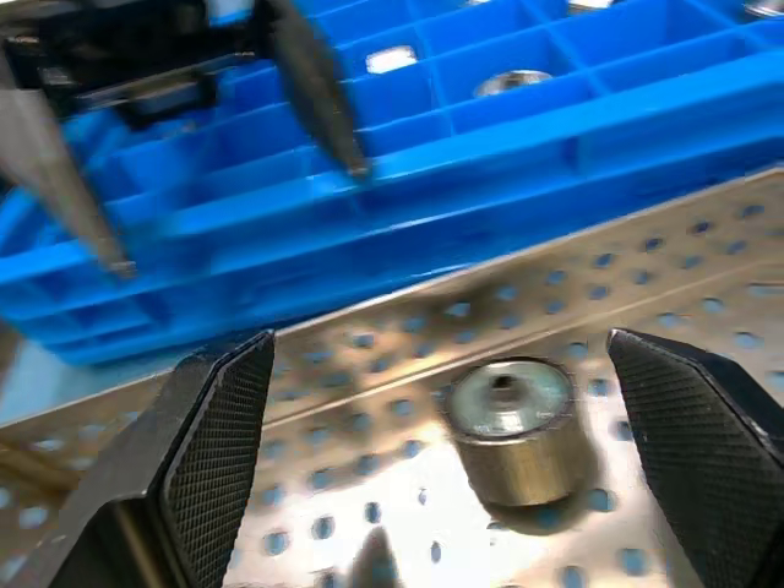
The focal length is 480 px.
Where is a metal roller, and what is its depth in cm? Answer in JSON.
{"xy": [510, 410], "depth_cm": 10.8}
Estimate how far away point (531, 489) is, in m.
0.11
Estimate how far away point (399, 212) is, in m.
0.14
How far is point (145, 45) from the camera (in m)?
0.14
